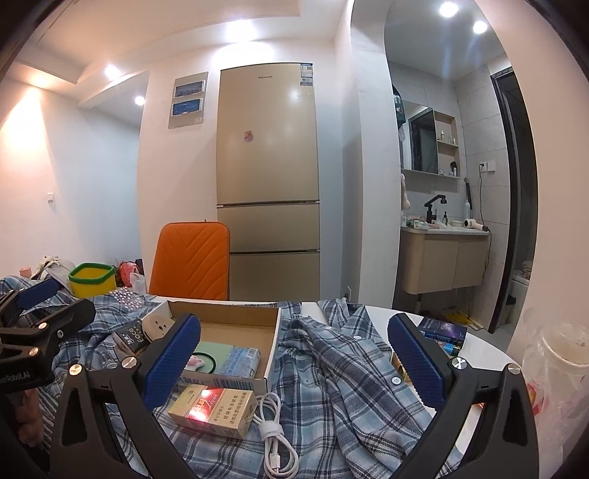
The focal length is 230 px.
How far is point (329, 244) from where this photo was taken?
1676 mm

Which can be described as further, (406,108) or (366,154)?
(406,108)

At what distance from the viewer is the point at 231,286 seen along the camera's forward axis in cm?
117.3

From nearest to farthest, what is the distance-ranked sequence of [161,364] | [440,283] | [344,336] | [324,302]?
[161,364], [344,336], [324,302], [440,283]

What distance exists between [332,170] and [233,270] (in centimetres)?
99.6

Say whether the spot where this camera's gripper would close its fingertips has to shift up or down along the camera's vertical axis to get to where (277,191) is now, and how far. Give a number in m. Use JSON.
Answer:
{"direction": "up", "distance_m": 0.318}

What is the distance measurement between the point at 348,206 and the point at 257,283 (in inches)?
31.13

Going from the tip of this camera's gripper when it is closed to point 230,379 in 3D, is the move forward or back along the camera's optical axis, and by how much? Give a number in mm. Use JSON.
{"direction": "forward", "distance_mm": 93}

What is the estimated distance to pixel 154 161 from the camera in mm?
1496

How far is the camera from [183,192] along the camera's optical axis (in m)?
1.56

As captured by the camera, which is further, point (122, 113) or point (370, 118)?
point (122, 113)

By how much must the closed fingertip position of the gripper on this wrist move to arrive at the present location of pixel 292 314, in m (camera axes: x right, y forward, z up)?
(-0.005, 0.332, -0.102)

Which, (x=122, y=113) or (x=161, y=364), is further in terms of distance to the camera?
(x=122, y=113)

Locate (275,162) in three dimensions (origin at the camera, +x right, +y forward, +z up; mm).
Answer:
(-92, 1057, 422)

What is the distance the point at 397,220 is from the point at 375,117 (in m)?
0.61

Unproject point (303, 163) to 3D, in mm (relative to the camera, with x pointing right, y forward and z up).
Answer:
(45, 1063, 420)

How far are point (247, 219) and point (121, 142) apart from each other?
9.699 ft

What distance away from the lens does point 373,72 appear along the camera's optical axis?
101.3 centimetres

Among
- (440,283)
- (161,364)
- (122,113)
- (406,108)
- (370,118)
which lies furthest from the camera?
(122,113)

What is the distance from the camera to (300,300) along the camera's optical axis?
1.19m

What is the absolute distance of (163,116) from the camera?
1.42 m

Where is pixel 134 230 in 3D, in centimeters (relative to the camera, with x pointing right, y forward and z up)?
(-245.3, 283.9, 27.7)

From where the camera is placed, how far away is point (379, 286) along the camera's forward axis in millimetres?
1270

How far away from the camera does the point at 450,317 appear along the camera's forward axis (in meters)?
1.62

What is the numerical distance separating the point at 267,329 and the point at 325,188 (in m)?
1.36

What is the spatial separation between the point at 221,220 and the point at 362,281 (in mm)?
851

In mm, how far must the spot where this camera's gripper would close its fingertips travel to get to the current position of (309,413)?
172
